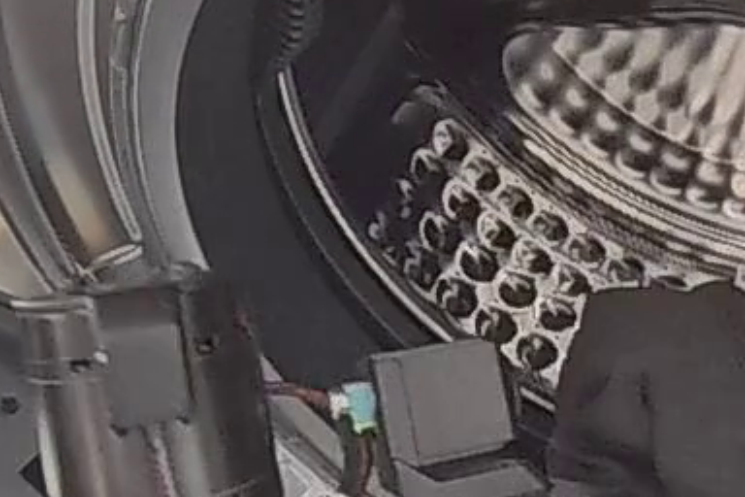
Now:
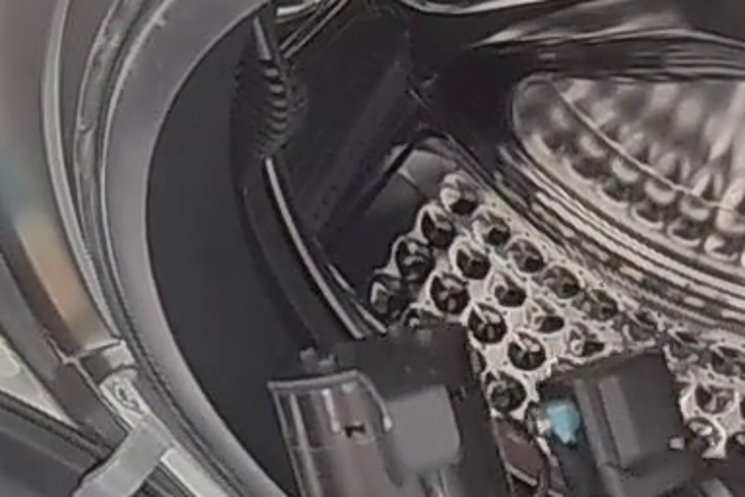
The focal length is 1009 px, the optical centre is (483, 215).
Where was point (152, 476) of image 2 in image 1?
hidden
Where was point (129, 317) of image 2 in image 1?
[150, 219]
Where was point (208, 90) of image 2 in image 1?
out of view
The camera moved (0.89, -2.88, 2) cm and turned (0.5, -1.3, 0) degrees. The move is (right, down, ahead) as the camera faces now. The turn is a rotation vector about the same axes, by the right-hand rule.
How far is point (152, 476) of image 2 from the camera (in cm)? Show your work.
Same point in image 1: hidden, so can't triangulate
Depth ≈ 35.5 cm
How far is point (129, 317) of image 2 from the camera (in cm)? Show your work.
Same point in image 1: (150, 219)
Lens distortion: too large to triangulate
Depth ≈ 29.7 cm
